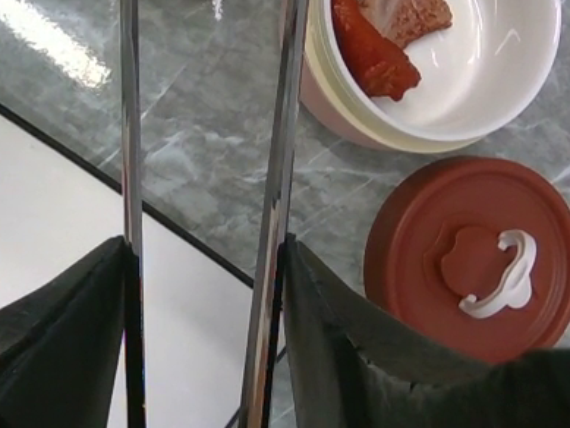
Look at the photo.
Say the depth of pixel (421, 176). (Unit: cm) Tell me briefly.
Measured from the camera, pixel (421, 176) is 29.6 cm away.
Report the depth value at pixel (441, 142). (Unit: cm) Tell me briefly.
The range from the camera to pixel (441, 142) is 24.5 cm.
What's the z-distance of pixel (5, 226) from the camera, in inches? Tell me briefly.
In this image, the depth of pixel (5, 226) is roughly 9.2 in.
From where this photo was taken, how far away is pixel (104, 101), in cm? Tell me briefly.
In camera coordinates, pixel (104, 101) has a depth of 25.3 cm.
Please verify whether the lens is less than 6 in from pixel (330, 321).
Yes
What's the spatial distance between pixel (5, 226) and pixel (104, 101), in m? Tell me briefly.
A string stretched from pixel (5, 226) to pixel (104, 101) would measure 0.070 m.
